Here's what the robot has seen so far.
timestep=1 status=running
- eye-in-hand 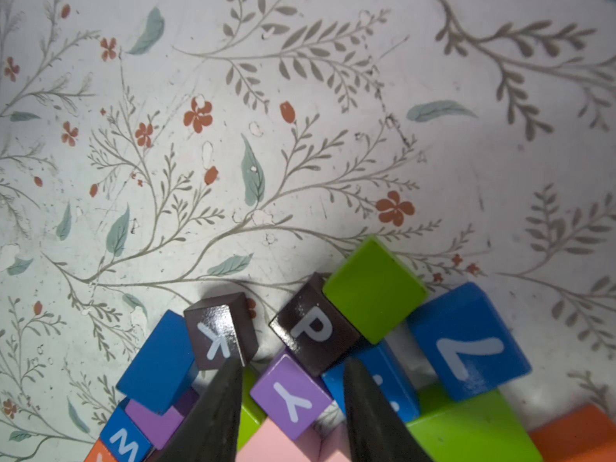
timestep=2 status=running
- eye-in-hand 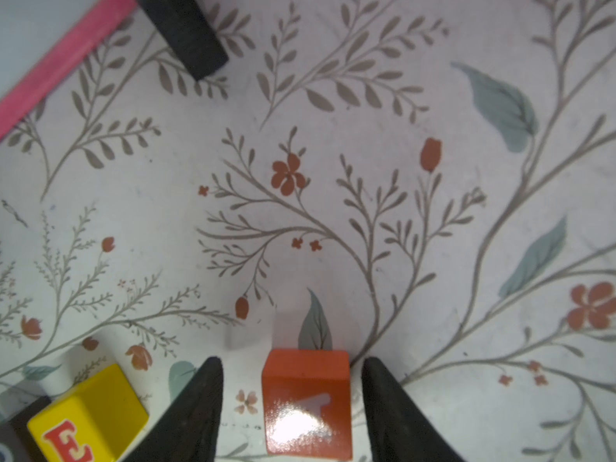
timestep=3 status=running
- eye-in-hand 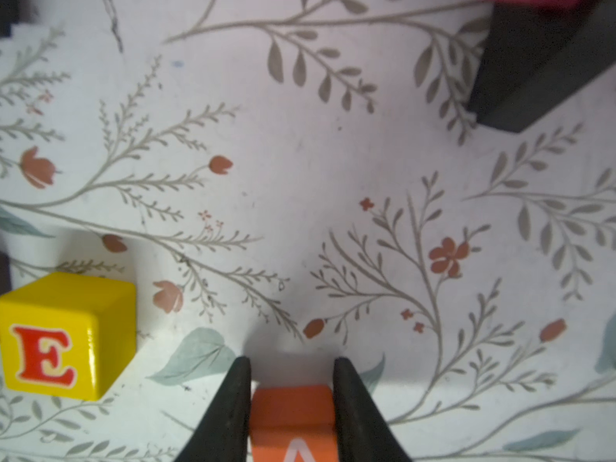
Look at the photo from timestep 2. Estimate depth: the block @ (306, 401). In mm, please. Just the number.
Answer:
87
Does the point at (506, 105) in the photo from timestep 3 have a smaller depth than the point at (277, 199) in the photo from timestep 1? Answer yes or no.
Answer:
yes
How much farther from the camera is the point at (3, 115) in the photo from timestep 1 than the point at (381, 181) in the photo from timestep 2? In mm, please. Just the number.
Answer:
72
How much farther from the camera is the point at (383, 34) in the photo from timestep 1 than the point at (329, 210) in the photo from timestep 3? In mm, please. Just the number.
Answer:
23
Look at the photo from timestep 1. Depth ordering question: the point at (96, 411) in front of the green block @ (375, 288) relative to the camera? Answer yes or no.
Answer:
no
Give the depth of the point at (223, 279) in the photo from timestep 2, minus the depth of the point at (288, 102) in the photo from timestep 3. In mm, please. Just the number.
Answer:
24
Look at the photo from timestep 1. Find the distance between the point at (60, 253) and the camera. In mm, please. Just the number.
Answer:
165
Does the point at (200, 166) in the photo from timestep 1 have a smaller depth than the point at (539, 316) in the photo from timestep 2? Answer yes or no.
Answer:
no
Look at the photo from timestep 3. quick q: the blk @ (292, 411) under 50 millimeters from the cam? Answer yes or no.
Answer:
no
